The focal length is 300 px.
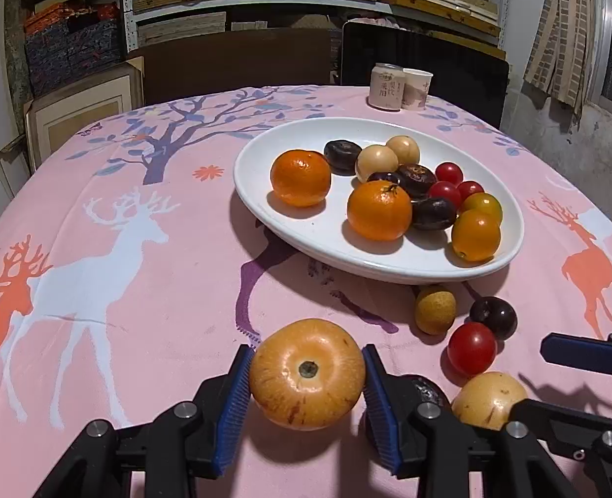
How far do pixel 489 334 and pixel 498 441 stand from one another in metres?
0.09

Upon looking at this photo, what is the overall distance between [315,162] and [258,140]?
8.7 centimetres

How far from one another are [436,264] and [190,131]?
14.80 inches

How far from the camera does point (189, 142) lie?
0.37 metres

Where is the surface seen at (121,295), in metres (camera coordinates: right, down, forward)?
(-0.125, 0.029, 0.176)

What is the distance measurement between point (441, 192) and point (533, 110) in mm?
1703

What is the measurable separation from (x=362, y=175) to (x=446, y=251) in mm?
97

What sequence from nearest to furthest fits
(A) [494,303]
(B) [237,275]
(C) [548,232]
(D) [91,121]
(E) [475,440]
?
1. (E) [475,440]
2. (A) [494,303]
3. (B) [237,275]
4. (C) [548,232]
5. (D) [91,121]

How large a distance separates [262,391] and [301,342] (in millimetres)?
22

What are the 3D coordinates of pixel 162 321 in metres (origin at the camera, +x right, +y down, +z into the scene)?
(-0.087, 0.042, 0.165)

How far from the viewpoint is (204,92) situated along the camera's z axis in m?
1.16

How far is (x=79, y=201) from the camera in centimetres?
26.0

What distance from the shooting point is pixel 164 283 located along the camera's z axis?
188mm

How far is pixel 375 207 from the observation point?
0.20 metres

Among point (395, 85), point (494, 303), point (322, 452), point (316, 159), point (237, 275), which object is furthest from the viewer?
point (395, 85)

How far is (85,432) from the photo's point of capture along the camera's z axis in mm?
56

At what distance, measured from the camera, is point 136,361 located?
0.467 feet

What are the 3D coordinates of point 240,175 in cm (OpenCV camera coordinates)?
(-5.0, -5.7, 22.5)

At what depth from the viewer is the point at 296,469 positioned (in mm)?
109

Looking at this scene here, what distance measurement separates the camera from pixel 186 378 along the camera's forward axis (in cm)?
13.9

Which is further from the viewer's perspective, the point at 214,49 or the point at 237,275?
the point at 214,49

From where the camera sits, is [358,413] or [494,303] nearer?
[358,413]

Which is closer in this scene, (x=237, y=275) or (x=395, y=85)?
(x=237, y=275)
